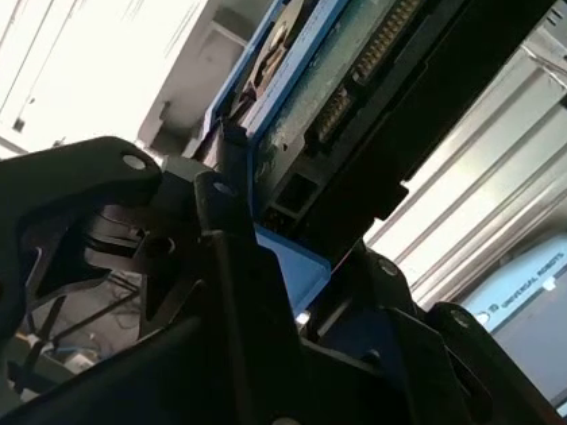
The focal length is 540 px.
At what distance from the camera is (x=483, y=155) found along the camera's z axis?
0.528 m

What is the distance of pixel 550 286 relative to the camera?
22.45 inches

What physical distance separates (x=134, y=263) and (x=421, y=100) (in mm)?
70

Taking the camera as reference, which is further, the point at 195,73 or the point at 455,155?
the point at 455,155

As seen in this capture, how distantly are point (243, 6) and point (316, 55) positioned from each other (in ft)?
1.061

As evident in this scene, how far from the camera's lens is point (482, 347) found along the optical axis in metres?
0.116

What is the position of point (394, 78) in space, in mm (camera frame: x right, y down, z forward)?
(24, -29, 117)

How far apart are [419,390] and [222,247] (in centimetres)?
3.9

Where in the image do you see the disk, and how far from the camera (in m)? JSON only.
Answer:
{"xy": [365, 54], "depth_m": 0.117}

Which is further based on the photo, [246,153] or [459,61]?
[246,153]

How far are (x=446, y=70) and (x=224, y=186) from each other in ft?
0.172

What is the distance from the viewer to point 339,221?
0.425 feet

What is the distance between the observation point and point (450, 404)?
87mm

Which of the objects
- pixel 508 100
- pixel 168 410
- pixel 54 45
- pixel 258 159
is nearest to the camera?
pixel 168 410

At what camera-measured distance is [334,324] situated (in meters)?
0.126

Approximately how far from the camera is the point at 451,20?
11.0 cm

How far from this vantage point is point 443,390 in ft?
0.294

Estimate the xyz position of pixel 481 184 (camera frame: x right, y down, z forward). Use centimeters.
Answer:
(19.4, -2.8, 54.4)
